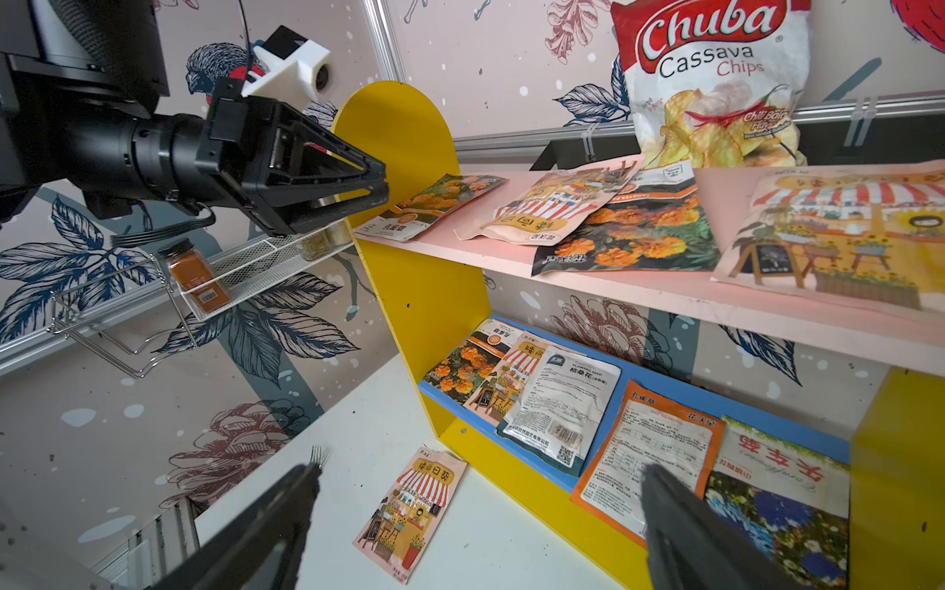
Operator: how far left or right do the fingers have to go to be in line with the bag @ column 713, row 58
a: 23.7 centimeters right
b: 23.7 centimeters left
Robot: a
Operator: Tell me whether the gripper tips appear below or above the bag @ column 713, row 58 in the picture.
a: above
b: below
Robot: b
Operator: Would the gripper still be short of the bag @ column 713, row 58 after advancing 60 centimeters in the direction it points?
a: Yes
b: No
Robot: b
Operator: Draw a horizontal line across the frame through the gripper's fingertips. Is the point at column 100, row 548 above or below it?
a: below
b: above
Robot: a
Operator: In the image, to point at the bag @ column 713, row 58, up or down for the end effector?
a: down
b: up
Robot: b
